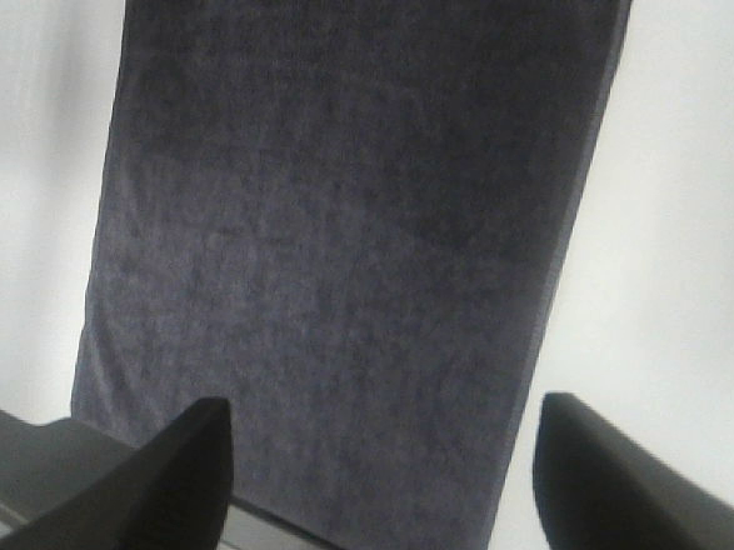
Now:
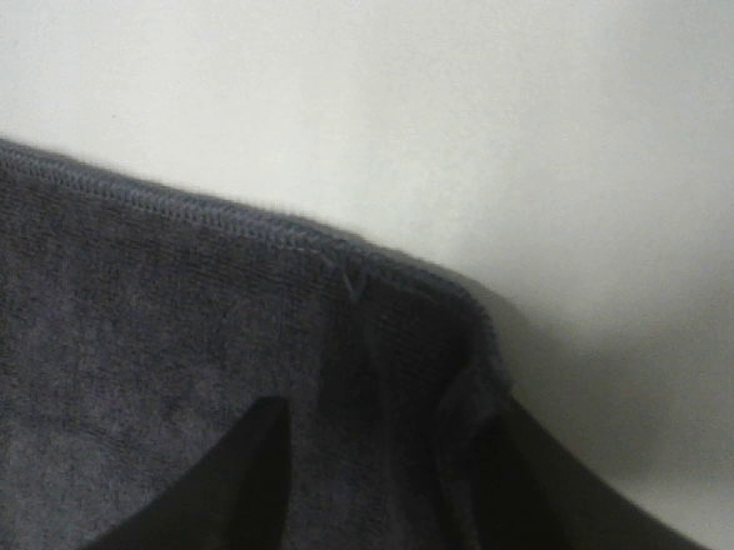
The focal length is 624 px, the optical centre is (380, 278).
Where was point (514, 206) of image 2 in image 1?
out of view
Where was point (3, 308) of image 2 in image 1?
out of view
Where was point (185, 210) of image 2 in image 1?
out of view
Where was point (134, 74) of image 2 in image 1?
out of view
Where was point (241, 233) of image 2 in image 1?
out of view
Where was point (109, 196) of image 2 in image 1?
out of view
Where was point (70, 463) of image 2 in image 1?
[380, 55]
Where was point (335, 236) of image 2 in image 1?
out of view
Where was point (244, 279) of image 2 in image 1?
out of view
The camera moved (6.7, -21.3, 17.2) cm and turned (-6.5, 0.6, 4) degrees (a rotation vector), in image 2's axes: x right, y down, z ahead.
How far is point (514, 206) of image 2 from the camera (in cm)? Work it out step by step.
In image 1: out of view, so can't triangulate
Depth ≈ 11.0 cm
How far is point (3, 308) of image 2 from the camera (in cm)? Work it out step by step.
In image 1: out of view, so can't triangulate
Depth ≈ 16.2 cm
